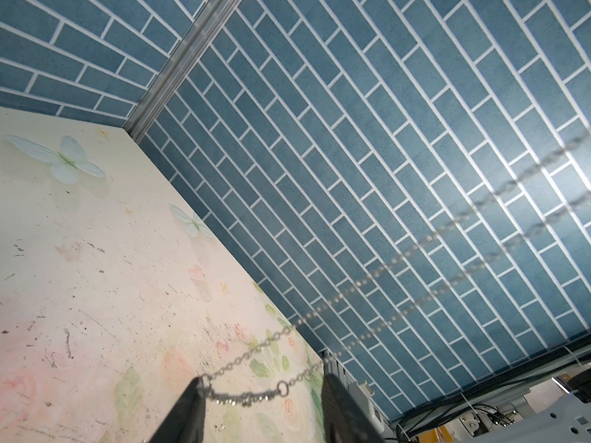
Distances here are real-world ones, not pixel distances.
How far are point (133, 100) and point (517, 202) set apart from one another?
82.5cm

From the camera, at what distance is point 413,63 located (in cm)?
53.2

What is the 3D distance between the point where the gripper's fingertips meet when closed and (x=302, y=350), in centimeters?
52.5

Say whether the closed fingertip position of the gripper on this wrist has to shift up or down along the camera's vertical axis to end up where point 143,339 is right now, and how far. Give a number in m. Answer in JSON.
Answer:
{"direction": "down", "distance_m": 0.072}

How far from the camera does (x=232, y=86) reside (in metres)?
0.546

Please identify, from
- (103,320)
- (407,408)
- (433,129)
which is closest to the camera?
(103,320)

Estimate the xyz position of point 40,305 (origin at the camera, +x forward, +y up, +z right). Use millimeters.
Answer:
(197, -72, -236)

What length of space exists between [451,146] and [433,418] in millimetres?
641

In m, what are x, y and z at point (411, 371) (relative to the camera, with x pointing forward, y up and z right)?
(0.682, -0.375, 0.301)

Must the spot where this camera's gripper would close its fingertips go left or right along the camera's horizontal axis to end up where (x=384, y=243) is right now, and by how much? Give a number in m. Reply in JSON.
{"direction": "right", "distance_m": 0.213}

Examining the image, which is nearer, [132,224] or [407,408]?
[132,224]

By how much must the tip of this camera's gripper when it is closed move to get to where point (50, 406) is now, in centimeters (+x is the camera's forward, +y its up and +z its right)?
(7.3, -8.0, -18.1)

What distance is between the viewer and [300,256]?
0.625 meters

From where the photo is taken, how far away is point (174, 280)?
359 mm

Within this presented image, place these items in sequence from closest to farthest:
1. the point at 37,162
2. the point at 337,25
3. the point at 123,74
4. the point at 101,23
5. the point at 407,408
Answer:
the point at 37,162, the point at 101,23, the point at 123,74, the point at 337,25, the point at 407,408

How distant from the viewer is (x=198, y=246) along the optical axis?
1.550ft

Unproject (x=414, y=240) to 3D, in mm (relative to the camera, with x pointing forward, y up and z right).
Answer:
(606, -45, 266)

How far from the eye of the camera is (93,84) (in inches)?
15.97

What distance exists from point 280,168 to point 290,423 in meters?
0.462

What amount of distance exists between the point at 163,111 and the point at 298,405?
25.27 inches

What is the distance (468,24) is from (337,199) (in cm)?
36.5

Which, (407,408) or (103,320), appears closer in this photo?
(103,320)

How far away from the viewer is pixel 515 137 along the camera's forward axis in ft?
1.807

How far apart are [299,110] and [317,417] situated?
0.573 metres

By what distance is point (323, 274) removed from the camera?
63.3cm

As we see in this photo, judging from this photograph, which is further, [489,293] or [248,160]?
[489,293]

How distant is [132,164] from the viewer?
1.495 feet
